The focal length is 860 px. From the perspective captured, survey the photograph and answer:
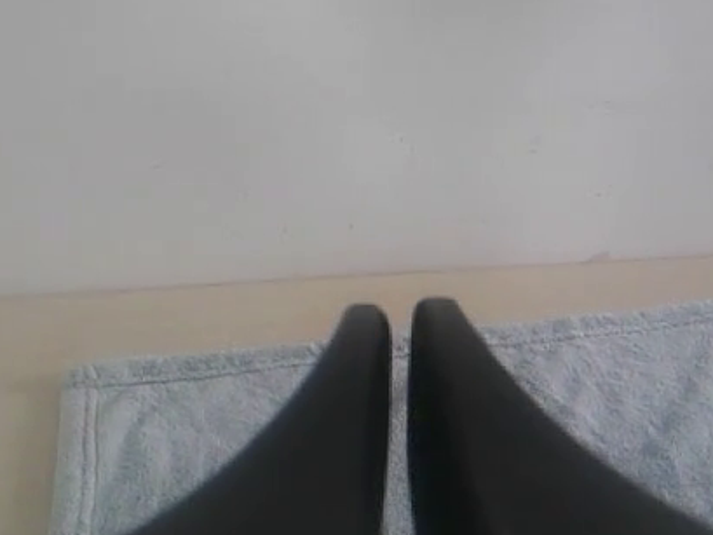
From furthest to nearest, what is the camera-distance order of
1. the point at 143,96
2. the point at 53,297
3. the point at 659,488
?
the point at 53,297 > the point at 143,96 > the point at 659,488

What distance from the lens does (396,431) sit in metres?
0.559

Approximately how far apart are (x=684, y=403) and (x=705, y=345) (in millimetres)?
77

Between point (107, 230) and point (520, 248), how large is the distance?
1.101 ft

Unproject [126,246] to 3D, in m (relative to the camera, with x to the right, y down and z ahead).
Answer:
(-0.173, -0.017, 0.662)

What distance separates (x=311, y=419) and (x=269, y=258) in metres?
0.609

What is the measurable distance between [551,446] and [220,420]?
0.493m

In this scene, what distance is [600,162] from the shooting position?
70.0cm

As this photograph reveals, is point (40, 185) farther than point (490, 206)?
No

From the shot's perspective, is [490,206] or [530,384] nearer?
[530,384]

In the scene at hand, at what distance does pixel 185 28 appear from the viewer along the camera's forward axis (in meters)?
0.579

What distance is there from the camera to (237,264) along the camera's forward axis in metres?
0.688

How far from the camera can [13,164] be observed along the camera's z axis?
24.07 inches

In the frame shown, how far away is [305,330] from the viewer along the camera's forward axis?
645 mm

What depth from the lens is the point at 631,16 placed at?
2.074 feet

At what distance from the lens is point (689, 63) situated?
0.663 meters

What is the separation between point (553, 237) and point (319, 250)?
0.203m

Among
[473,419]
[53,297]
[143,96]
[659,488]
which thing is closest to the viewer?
[473,419]

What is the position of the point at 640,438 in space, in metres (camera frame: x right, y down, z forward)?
(0.183, 0.109, 0.563)

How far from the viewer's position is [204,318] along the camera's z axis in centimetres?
65.4

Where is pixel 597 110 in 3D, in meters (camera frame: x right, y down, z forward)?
(0.193, -0.125, 0.673)

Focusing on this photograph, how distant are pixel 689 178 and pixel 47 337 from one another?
0.527 m

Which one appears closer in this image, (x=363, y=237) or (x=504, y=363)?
(x=504, y=363)
